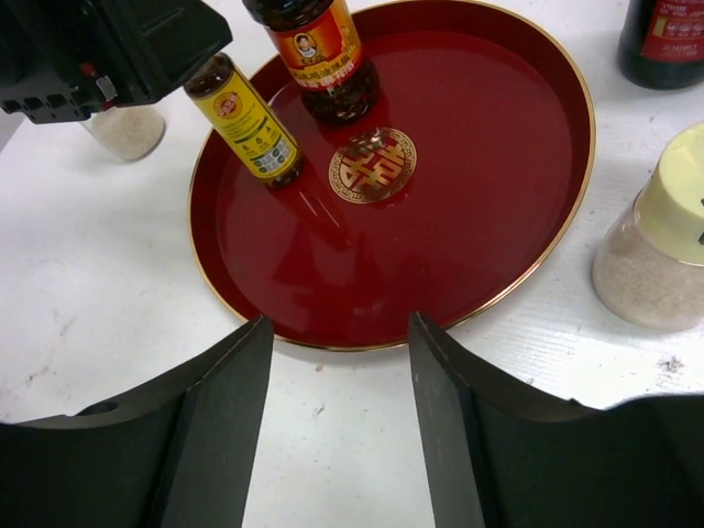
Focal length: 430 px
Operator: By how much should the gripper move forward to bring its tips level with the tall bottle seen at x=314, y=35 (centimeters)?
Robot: Roughly 21.9 cm.
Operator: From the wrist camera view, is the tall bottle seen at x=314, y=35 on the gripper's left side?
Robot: Yes.
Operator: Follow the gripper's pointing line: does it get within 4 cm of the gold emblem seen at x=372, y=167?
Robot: No.
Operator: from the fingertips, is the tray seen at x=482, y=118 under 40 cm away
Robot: Yes.
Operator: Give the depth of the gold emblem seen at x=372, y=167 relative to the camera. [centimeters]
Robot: Roughly 33.3 cm.
